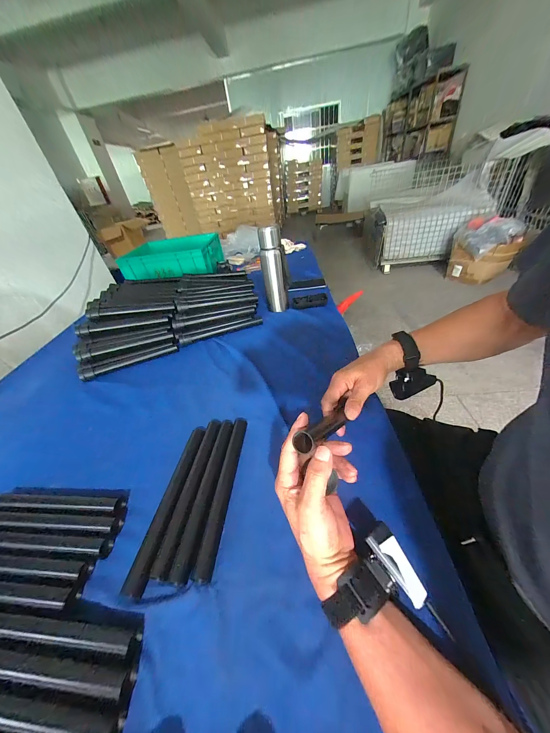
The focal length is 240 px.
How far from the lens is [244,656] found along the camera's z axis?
0.778 ft

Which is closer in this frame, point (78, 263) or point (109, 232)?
point (78, 263)

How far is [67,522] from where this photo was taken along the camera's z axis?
1.146 feet

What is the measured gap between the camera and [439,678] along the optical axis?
0.183m

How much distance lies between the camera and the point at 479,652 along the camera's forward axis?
0.751 ft

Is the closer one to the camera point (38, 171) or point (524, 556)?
point (524, 556)

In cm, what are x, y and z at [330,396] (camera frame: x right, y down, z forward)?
(8.7, 4.7, 37.7)

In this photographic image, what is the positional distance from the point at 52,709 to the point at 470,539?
485mm

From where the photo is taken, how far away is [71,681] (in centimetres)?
23.1

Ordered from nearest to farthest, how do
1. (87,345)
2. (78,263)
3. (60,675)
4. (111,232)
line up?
(60,675) < (87,345) < (78,263) < (111,232)

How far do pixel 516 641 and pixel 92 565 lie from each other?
19.95 inches

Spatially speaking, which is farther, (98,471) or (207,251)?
(207,251)

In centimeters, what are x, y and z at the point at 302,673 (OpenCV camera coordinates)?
(2.5, 28.6, 22.4)

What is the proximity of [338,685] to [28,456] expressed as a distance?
61.8 cm

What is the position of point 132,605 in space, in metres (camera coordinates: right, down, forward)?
(-0.162, 0.272, 0.273)

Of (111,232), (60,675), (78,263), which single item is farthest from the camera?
(111,232)

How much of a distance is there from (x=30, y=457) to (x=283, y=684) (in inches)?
22.26

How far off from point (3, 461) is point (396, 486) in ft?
2.424

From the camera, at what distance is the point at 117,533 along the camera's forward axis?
338 millimetres

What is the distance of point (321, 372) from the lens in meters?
0.559

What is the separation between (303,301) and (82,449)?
0.688 m

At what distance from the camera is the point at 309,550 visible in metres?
0.238

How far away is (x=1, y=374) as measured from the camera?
906 millimetres
